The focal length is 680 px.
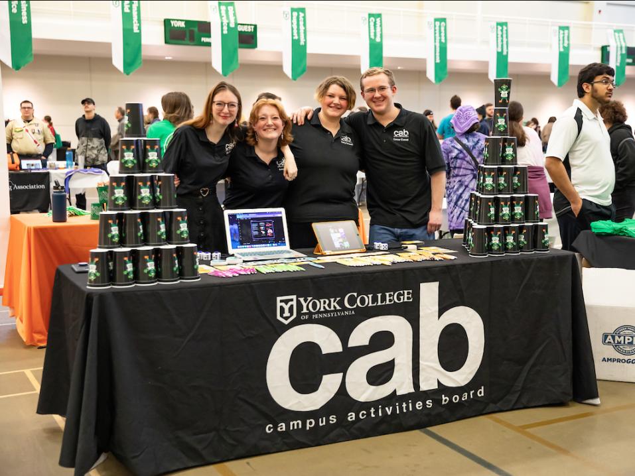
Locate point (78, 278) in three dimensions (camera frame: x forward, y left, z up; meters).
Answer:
(2.60, 0.91, -0.16)

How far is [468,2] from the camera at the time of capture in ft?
62.4

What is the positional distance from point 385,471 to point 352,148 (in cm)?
168

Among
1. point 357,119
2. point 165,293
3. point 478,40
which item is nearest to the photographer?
point 165,293

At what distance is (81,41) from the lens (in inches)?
527

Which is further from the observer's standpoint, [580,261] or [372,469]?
[580,261]

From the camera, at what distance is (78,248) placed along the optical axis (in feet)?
14.1

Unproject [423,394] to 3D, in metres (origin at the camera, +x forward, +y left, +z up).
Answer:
(2.92, -0.46, -0.68)

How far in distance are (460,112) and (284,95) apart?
12974mm

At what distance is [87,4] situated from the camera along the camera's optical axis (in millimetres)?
14977

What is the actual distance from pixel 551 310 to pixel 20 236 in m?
3.39

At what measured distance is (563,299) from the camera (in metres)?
3.16

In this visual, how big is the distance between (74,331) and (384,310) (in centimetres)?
121

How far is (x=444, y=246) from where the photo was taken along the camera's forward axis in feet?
11.0

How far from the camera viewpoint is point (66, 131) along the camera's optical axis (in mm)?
15445

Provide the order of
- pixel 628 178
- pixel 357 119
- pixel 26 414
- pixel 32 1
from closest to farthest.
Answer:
pixel 26 414 < pixel 357 119 < pixel 628 178 < pixel 32 1

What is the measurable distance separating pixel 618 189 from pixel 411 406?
2.36m

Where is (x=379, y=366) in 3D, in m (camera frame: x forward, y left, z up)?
(2.82, -0.26, -0.53)

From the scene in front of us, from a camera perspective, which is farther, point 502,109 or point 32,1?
point 32,1

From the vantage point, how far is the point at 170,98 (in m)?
4.84

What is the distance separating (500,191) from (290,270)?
1092mm

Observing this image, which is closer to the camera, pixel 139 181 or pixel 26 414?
pixel 139 181

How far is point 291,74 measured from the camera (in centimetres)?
1340
